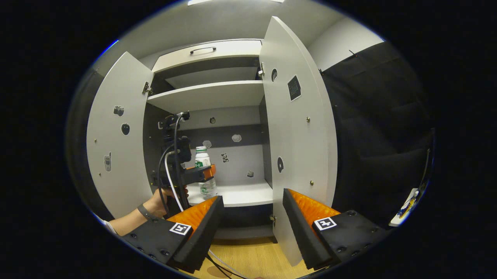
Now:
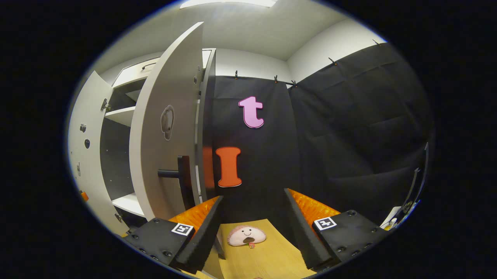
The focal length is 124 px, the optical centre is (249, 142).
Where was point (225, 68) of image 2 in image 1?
hidden
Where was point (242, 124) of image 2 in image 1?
hidden
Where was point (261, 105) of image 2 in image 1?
hidden
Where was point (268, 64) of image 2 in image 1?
hidden
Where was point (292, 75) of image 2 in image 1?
[317, 63]
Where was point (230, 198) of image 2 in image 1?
hidden
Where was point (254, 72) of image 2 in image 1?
hidden
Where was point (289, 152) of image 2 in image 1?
hidden
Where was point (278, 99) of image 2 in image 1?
hidden
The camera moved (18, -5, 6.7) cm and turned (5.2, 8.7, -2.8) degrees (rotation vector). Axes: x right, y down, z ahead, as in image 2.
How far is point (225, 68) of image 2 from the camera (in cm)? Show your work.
Match in image 1: hidden, so can't triangulate
Estimated depth ≈ 136.2 cm
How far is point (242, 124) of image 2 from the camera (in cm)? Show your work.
Match in image 1: hidden, so can't triangulate
Estimated depth ≈ 90.0 cm
